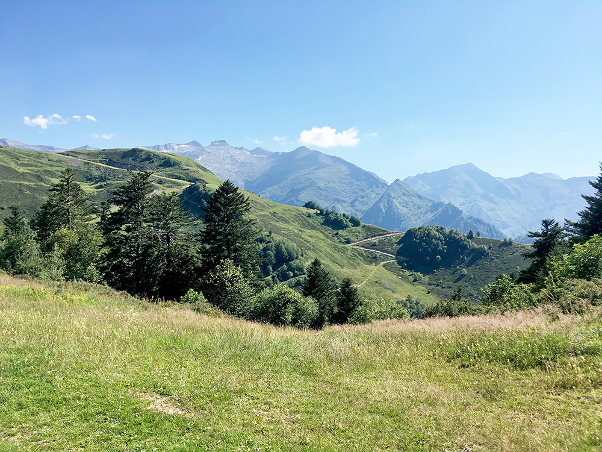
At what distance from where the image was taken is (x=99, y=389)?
19.8ft

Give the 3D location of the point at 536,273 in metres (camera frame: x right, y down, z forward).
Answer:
(37.18, 7.57, 44.38)

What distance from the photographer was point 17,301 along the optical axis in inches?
435

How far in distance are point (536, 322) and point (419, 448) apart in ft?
20.5

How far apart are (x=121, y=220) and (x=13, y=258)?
12.5 meters

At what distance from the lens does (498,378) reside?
21.5 feet

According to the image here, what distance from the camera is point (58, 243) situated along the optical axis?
40.5 m

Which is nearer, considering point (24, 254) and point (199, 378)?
point (199, 378)

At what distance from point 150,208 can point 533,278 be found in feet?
202

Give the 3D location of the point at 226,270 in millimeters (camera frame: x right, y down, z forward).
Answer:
(-9141, 5514, 34500)

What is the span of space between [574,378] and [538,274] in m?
43.0

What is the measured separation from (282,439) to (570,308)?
10.1 m

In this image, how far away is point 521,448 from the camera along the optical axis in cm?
434

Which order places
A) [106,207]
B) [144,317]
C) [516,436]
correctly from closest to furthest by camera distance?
[516,436], [144,317], [106,207]

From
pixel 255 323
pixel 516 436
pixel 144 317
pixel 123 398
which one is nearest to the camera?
pixel 516 436

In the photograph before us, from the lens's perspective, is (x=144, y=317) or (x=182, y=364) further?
(x=144, y=317)

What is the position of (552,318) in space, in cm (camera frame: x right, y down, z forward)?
(753, 277, 841)

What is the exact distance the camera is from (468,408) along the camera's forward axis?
5.63m

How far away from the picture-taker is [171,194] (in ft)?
136

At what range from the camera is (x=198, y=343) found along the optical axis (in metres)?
8.55

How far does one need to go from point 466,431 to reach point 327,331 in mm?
7193

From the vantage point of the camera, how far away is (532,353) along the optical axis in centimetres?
706

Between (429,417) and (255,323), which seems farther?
(255,323)
